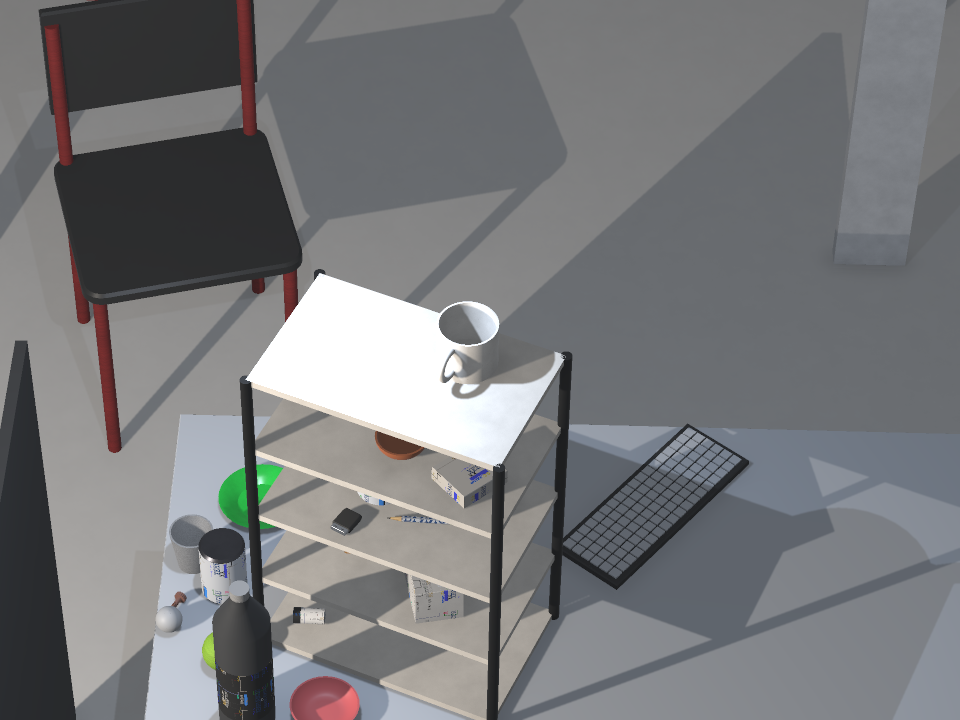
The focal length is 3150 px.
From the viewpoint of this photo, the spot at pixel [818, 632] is 16.5 feet away.
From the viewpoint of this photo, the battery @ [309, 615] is 16.4 feet away.
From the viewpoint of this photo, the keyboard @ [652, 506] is 17.0 feet away.
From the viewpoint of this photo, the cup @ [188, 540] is 16.8 feet away.
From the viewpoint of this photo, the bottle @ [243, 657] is 15.5 feet away.
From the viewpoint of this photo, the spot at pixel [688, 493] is 17.1 feet away.
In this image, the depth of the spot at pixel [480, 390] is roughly 15.0 feet.
